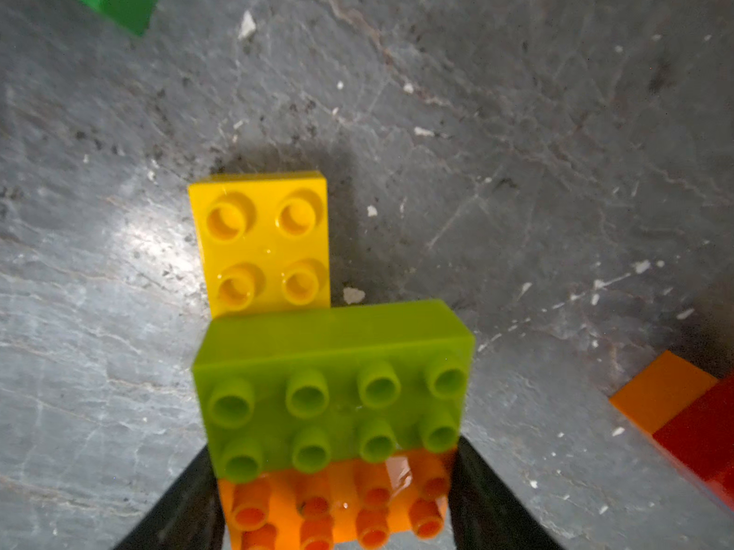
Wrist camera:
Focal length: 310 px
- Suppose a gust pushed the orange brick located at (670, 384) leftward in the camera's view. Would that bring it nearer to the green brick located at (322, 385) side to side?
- yes
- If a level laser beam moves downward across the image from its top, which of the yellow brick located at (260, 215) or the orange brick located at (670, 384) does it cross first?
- the yellow brick
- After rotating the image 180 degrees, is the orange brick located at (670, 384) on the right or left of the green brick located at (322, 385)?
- left
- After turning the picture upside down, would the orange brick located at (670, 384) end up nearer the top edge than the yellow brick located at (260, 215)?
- yes
